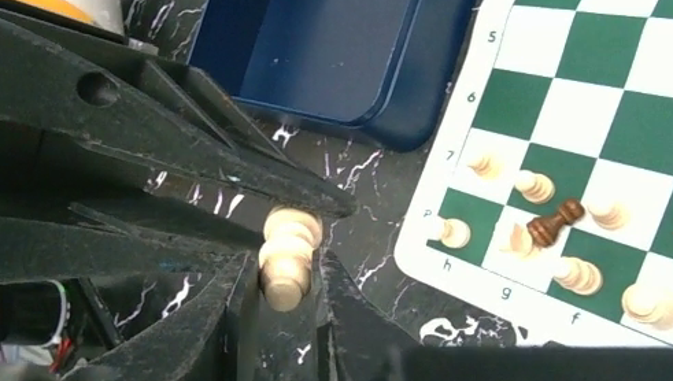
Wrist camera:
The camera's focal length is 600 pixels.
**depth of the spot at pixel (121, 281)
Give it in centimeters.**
53.0cm

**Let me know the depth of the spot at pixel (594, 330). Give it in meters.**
0.289m

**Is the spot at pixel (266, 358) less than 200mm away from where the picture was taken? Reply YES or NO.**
NO

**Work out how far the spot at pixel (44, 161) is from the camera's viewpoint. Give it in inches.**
6.5in

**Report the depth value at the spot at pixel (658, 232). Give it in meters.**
0.281m

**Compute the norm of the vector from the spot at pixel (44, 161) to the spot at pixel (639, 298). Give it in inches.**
10.1in

